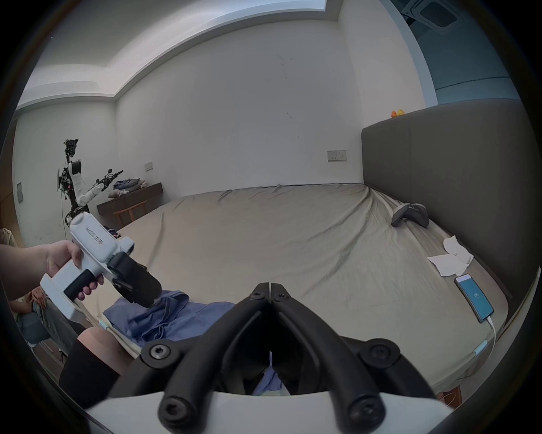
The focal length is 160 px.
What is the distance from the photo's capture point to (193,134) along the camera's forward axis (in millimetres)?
1406

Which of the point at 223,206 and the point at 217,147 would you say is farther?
the point at 217,147

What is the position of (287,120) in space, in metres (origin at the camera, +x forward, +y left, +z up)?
(1.255, -0.147, 0.858)

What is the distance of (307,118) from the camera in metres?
1.218

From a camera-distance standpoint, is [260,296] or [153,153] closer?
[260,296]

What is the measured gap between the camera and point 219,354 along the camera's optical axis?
0.043 meters

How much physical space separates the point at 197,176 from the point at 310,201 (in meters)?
1.254

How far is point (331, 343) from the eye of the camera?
47mm

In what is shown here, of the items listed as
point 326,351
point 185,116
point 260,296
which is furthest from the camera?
point 185,116

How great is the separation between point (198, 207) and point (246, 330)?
3.977ft

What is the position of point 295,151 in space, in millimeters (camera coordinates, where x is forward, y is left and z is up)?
(1351, -225, 591)

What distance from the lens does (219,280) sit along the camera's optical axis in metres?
0.393

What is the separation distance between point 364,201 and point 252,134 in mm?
1111

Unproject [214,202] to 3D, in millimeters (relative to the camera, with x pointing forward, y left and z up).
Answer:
(1197, 436, 115)

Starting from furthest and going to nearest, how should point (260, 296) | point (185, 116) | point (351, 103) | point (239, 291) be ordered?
point (185, 116), point (351, 103), point (239, 291), point (260, 296)

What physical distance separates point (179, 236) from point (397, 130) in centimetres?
126.3

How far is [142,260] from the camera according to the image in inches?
19.60

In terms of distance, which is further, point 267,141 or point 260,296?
point 267,141

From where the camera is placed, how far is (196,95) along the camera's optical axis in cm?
123.7

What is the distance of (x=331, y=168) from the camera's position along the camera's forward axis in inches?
53.30

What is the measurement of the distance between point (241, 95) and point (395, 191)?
4.894 feet

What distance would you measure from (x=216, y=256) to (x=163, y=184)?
1734 millimetres

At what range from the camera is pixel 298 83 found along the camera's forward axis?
109.8 cm
